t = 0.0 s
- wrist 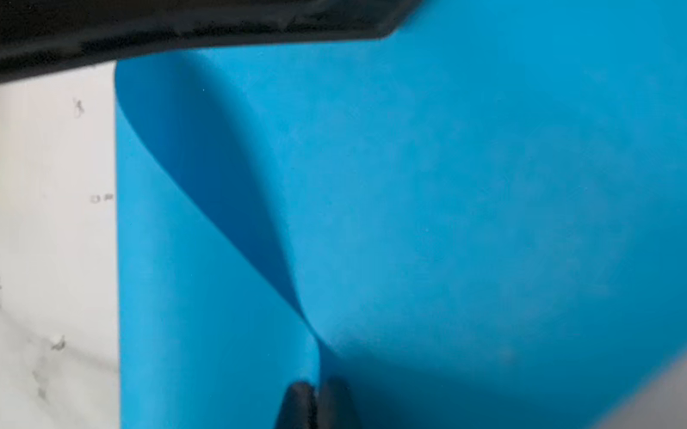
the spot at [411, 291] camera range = 9 centimeters.
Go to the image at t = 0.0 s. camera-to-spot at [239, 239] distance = 11 centimeters.
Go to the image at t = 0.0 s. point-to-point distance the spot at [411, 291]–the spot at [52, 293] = 10 centimeters.
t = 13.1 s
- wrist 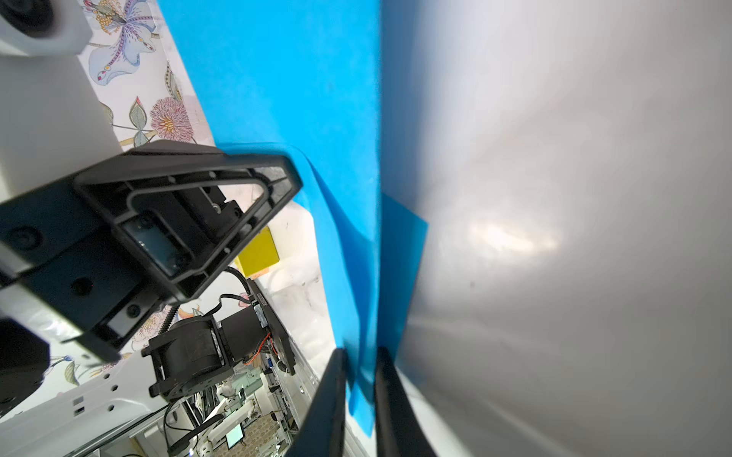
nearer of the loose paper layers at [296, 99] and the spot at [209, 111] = The loose paper layers at [296, 99].
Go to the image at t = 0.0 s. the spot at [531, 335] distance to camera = 9 centimeters.
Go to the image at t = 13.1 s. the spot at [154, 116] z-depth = 55 centimeters.
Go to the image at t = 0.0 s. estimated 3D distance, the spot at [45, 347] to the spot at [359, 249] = 10 centimeters.
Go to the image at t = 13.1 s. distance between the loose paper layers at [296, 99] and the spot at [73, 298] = 11 centimeters.
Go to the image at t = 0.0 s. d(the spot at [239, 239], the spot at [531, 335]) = 5 centimeters.
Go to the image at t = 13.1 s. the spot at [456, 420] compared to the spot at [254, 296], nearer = The spot at [456, 420].
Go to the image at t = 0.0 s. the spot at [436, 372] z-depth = 9 centimeters.
